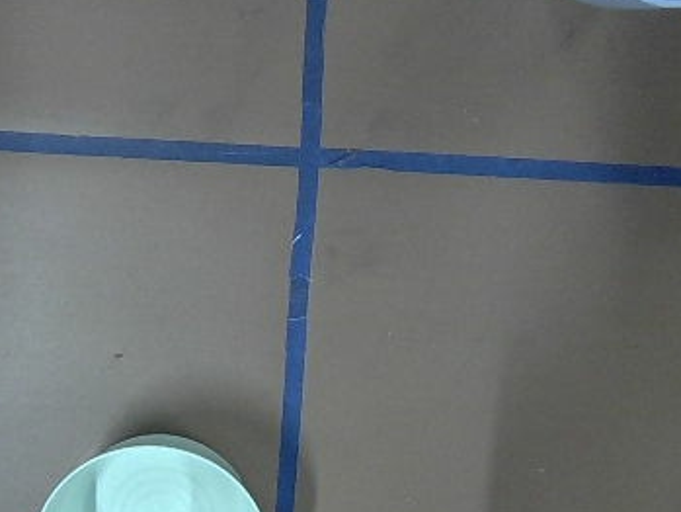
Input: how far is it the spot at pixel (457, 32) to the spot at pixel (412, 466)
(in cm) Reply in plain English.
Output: The distance of the spot at pixel (457, 32) from the spot at pixel (412, 466) is about 22.7 cm.
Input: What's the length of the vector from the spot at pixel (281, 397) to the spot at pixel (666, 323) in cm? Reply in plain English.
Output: Going straight from the spot at pixel (281, 397) to the spot at pixel (666, 323) covers 20.5 cm.
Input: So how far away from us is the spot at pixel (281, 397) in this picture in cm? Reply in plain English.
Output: The spot at pixel (281, 397) sits 48.1 cm from the camera.
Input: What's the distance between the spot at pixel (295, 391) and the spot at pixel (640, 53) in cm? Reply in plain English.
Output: Straight-line distance, the spot at pixel (295, 391) to the spot at pixel (640, 53): 24.3 cm.
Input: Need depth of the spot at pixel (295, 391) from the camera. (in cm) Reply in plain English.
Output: The spot at pixel (295, 391) has a depth from the camera of 48.1 cm.
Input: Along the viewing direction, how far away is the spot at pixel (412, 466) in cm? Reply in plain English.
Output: The spot at pixel (412, 466) is at a depth of 49.4 cm.
